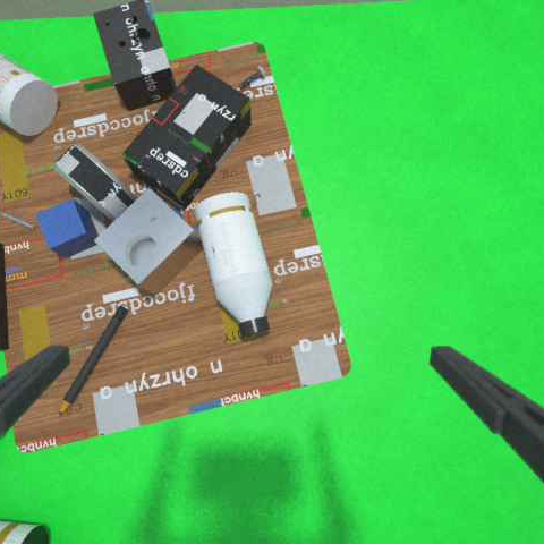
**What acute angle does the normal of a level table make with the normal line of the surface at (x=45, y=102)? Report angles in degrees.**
90 degrees

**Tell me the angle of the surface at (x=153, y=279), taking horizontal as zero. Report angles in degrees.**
89 degrees

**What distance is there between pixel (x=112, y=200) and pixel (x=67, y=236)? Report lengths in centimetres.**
6.6 cm

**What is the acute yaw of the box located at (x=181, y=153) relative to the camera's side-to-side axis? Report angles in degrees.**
55 degrees

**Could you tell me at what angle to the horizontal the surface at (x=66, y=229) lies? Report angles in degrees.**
0 degrees

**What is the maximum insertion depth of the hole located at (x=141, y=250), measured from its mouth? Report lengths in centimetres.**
1.6 cm

